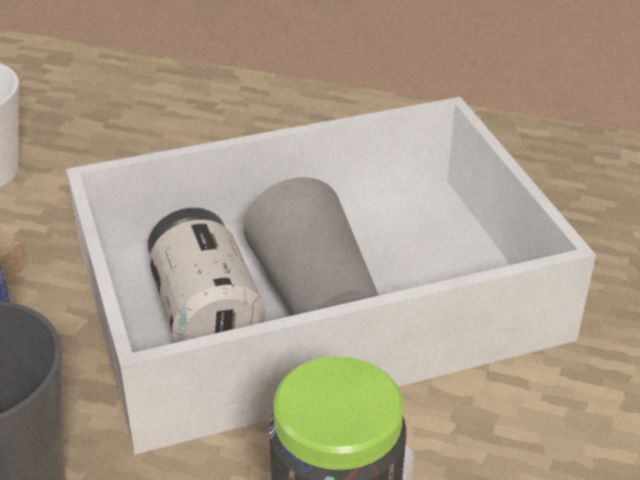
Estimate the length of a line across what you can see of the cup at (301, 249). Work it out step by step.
True span ≈ 6.5 cm
Edge pixels: (262, 266), (351, 229)
Span in the image = √((351 - 262)² + (266 - 229)²) = 96 px
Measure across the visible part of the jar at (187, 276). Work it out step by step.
True span ≈ 5.8 cm
Edge pixels: (157, 287), (242, 258)
Span in the image = √((242 - 157)² + (287 - 258)²) = 90 px
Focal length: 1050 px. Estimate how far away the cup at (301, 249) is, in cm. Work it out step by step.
Depth = focal length × true span / span in the image = 1050 × 6.5 / 96 = 71.1 cm
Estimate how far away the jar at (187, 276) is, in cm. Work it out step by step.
Depth = focal length × true span / span in the image = 1050 × 5.8 / 90 = 67.7 cm
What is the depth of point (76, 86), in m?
0.959
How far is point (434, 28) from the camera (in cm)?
296.5
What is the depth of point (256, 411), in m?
0.641
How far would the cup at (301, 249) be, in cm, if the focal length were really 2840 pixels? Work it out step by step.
Depth = focal length × true span / span in the image = 2840 × 6.5 / 96 = 192.3 cm
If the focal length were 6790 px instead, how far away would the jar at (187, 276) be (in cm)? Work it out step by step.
Depth = focal length × true span / span in the image = 6790 × 5.8 / 90 = 437.6 cm
